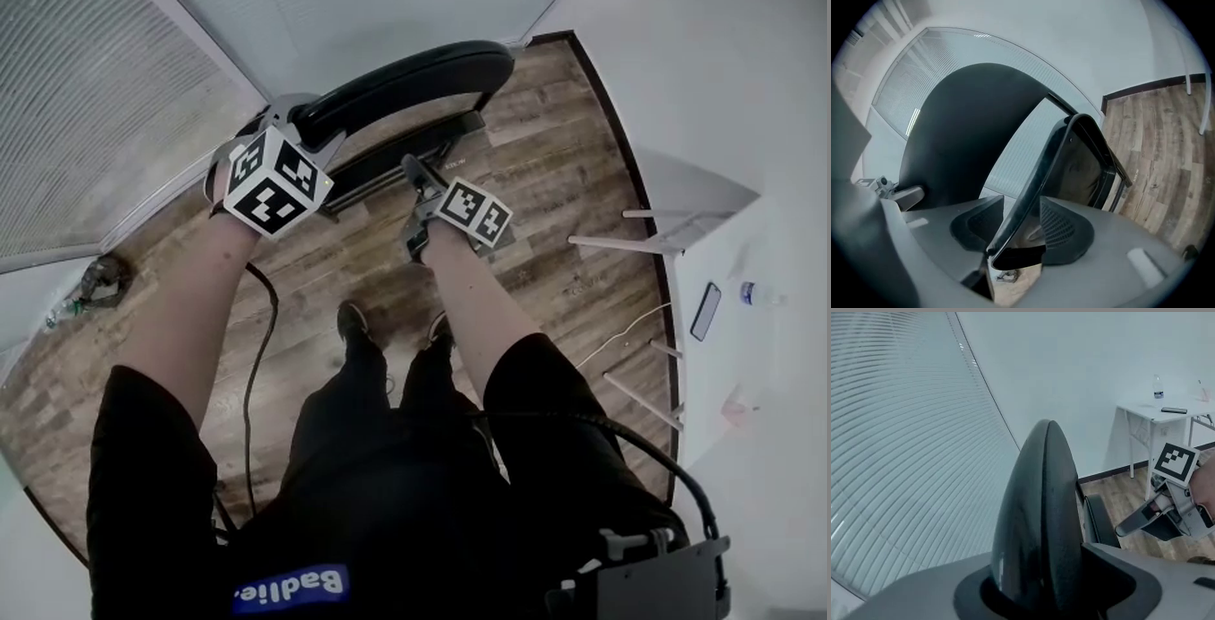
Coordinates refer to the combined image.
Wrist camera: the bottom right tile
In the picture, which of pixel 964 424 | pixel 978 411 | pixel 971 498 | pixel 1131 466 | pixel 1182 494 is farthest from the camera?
pixel 1131 466

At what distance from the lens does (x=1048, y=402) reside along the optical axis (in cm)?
111.9

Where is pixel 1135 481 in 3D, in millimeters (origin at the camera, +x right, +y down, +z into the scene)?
(1145, 143, 1070)

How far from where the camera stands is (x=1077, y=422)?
1137mm

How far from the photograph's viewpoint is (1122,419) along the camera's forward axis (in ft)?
3.29

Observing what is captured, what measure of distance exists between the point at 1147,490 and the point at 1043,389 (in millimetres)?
1240

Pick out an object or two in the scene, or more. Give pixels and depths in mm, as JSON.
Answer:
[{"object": "bottle", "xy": [1157, 388], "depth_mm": 565}, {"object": "dark phone", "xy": [1176, 411], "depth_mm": 469}]

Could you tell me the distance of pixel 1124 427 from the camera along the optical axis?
1026 millimetres

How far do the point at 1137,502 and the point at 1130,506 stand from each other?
0.261ft

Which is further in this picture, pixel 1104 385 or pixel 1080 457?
pixel 1080 457

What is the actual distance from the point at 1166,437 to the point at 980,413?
5.722 feet

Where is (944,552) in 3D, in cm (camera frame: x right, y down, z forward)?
(-26.6, 26.2, 37.3)

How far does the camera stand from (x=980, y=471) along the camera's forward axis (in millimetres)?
663

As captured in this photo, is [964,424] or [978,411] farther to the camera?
[978,411]

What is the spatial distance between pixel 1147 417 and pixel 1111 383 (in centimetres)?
51.9

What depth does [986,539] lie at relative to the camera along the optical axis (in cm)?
53.9

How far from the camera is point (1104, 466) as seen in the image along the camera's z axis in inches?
50.02

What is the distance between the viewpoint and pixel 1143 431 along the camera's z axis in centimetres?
76.6
